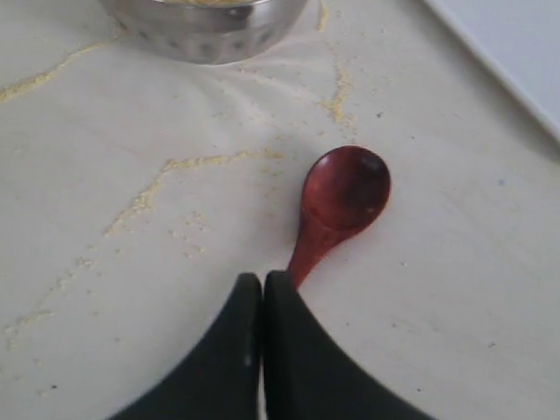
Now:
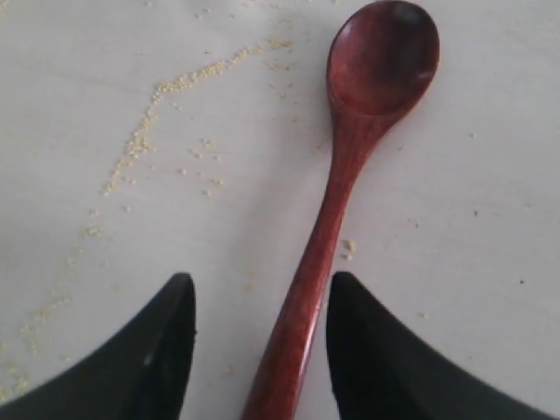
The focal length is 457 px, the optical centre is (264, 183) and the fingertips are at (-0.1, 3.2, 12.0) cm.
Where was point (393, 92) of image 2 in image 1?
[349, 215]
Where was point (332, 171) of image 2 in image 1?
[291, 263]
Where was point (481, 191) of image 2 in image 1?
[402, 310]
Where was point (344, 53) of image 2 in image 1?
[318, 176]
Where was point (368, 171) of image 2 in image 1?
[318, 271]
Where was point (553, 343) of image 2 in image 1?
out of view
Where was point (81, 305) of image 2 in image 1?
[61, 321]
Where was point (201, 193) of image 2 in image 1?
[183, 254]
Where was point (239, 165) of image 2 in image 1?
[219, 240]
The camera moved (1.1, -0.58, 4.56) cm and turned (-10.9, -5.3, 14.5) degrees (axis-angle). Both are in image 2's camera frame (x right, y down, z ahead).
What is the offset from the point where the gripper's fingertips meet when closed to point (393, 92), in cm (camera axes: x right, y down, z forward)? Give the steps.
Same point in image 1: (349, 215)
Lens distortion: small
Corrected for the turn = (349, 215) rotated by (10.9, 5.3, -14.5) degrees = (389, 100)
Disparity in y = 100 - 92 = 8 px, too small to triangulate
Depth ≈ 17.9 cm
Right of the camera = (x - centre x) * depth / focal length = (393 - 264) * 17.9 / 457 = 5.1 cm
Down from the camera = (y - centre y) * depth / focal length = (92 - 183) * 17.9 / 457 = -3.6 cm
Offset = (right, down, depth) - fingertips = (5.1, -3.6, 17.9) - (-0.1, 3.2, 12.0) = (5.2, -6.8, 5.9) cm
Would closing now pinch that exact spot? no
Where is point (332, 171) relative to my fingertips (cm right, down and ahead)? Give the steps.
Same point in image 1: (291, 263)
Lens distortion: small
Corrected for the turn = (291, 263) rotated by (10.9, 5.3, -14.5) degrees = (341, 162)
Disparity in x = 341 - 332 = 9 px, too small to triangulate
Depth ≈ 17.0 cm
Right of the camera = (x - centre x) * depth / focal length = (332 - 264) * 17.0 / 457 = 2.5 cm
Down from the camera = (y - centre y) * depth / focal length = (171 - 183) * 17.0 / 457 = -0.4 cm
Offset = (right, down, depth) - fingertips = (2.5, -0.4, 17.0) - (-0.1, 3.2, 12.0) = (2.6, -3.6, 5.0) cm
Would closing now pinch that exact spot? no
